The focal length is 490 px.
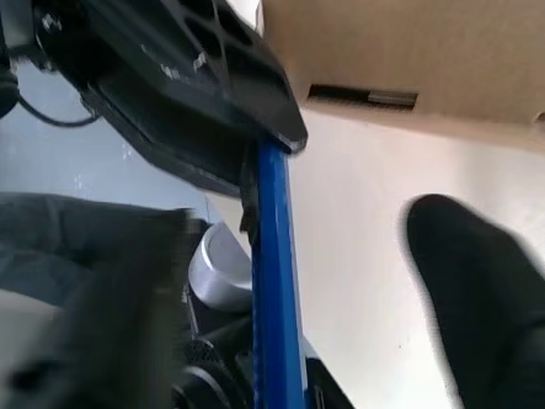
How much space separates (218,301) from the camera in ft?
1.46

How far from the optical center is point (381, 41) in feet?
0.41

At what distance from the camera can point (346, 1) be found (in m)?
0.13

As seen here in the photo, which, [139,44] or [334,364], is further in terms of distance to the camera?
[334,364]

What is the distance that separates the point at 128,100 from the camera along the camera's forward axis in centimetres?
13.8

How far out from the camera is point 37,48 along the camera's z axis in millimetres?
133

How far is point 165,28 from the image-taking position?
9.9cm

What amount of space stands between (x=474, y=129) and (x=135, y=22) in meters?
0.08

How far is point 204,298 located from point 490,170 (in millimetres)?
333

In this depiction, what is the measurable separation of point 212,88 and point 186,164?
28mm

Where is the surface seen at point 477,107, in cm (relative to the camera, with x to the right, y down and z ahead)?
(4.5, -2.1, 10.6)

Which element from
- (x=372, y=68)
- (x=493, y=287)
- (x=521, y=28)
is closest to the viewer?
(x=493, y=287)

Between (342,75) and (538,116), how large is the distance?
53 mm

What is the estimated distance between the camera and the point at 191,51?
9.9cm

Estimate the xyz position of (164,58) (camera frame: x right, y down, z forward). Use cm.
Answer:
(-2.3, -3.1, 10.3)

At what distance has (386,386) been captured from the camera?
192mm

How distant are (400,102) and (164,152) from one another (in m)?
0.06

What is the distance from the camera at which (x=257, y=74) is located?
0.11 metres

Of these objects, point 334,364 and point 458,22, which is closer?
point 458,22

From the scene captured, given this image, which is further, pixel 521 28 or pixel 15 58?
pixel 15 58

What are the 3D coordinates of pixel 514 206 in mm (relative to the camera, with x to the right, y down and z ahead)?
(79, 1, 157)

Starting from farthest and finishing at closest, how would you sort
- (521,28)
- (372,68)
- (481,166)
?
1. (481,166)
2. (372,68)
3. (521,28)

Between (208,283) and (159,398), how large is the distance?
1.218 ft
